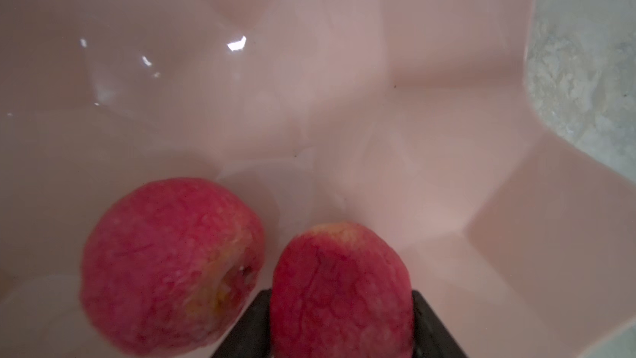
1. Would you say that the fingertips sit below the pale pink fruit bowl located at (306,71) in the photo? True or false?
True.
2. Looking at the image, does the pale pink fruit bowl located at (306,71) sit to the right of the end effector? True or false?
False.
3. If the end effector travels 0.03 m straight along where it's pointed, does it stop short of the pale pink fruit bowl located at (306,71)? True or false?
True.
